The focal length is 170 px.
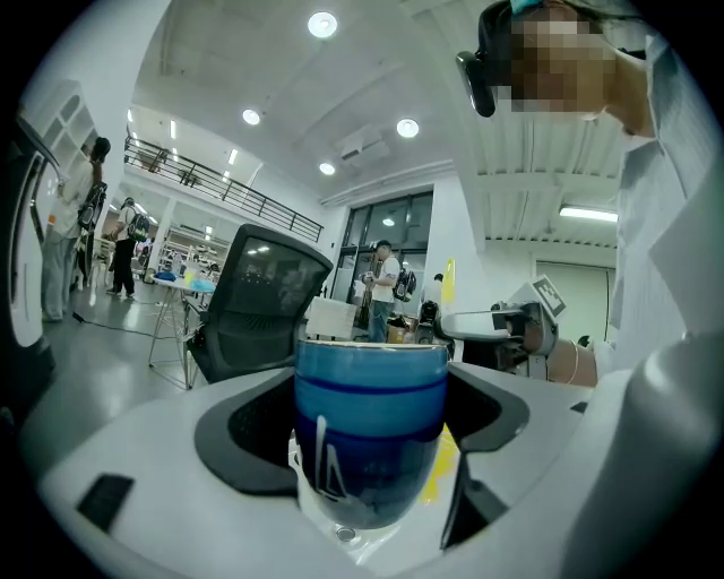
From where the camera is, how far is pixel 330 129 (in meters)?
3.522

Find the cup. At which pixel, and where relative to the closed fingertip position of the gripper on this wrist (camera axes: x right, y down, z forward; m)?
[371, 423], offset (-0.005, 0.001, -0.054)

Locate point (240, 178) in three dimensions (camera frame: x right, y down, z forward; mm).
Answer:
(-3755, -3274, 4023)

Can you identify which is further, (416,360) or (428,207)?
(428,207)

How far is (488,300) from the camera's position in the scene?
2.931m

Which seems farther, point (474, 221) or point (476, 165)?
point (474, 221)

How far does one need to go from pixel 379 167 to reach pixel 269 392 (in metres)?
6.021

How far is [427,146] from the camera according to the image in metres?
3.584

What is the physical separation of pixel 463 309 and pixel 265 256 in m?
3.587

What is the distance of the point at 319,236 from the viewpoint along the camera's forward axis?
637.1cm

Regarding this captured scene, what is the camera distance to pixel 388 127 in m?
3.312

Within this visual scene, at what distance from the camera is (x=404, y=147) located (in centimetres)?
382.1

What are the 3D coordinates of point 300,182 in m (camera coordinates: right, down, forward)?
(-2.314, -3.766, 5.495)

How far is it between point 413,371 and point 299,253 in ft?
2.154

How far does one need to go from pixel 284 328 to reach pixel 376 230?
5.054 meters

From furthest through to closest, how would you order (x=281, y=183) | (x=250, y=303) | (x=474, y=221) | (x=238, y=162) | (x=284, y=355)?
1. (x=281, y=183)
2. (x=238, y=162)
3. (x=474, y=221)
4. (x=284, y=355)
5. (x=250, y=303)

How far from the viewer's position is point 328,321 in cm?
222.5

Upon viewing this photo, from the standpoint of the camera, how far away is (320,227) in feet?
20.828
